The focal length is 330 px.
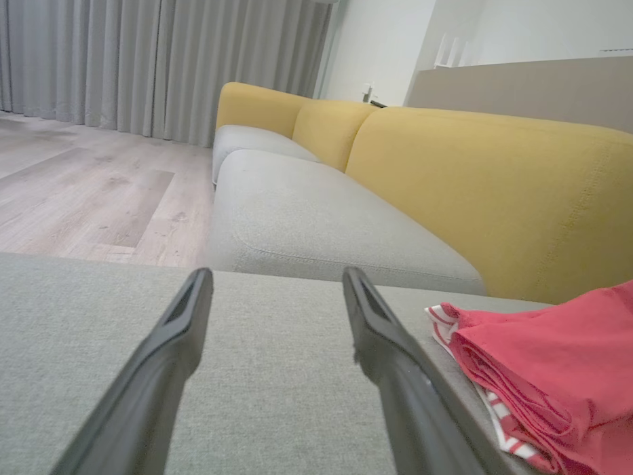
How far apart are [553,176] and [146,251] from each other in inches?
45.47

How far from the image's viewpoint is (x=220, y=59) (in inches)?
124.52

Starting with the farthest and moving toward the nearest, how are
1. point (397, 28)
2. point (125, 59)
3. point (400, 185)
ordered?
point (125, 59) > point (397, 28) > point (400, 185)

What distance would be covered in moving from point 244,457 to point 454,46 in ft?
6.721

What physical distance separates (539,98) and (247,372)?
1.306 metres

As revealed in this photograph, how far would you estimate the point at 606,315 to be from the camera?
0.298 m

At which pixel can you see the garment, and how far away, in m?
(574, 359), 0.264 m

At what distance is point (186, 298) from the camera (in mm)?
87

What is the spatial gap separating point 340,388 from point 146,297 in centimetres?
19.2

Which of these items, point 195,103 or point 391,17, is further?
point 195,103

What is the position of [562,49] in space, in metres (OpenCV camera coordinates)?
(0.939, -0.723, 1.369)

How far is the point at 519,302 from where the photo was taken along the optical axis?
57.3 cm

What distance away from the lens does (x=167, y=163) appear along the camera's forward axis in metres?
2.353

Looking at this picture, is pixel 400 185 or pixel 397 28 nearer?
pixel 400 185

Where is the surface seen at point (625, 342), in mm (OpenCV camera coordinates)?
(237, 81, 269)

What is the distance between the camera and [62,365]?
19.4 cm

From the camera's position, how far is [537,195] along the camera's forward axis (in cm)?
74.4

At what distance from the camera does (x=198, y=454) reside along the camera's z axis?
168 millimetres

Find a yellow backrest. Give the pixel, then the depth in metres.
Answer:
[506, 190], 0.811 metres
